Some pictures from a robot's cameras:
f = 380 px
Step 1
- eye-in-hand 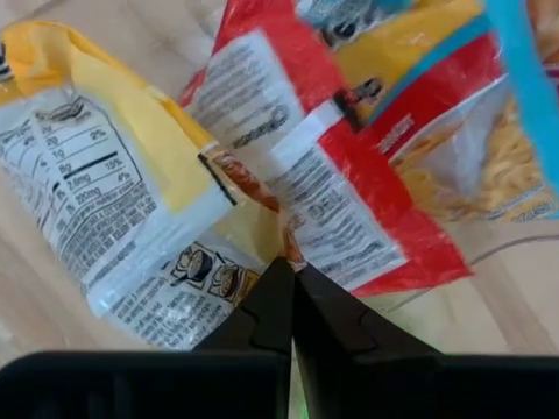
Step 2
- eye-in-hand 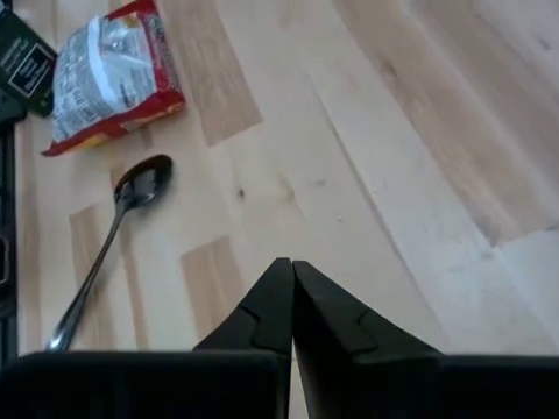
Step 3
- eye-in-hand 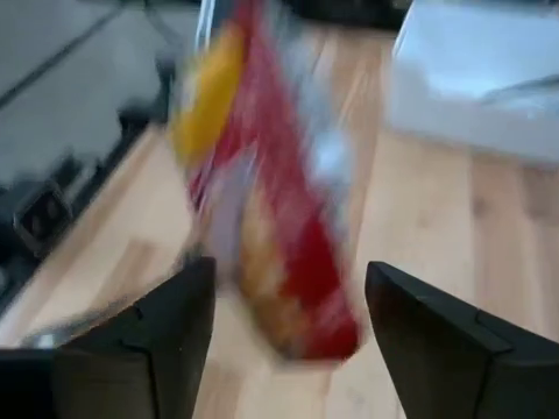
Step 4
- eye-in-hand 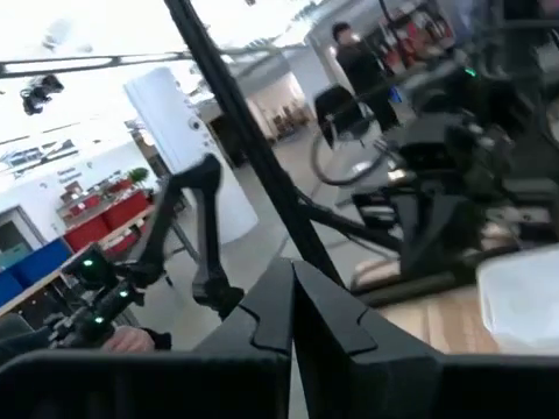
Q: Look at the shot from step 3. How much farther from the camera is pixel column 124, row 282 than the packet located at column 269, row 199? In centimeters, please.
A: 18.1 centimetres.
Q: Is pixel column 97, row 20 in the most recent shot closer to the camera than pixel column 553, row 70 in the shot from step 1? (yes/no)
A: No.
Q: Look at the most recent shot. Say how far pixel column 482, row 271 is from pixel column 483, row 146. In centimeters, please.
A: 20.9 centimetres.
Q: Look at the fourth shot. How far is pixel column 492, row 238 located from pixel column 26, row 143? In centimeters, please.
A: 532.4 centimetres.
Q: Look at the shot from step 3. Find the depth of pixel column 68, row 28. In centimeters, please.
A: 221.2 centimetres.
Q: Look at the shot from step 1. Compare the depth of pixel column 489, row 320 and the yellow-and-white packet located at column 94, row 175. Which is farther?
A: Pixel column 489, row 320.
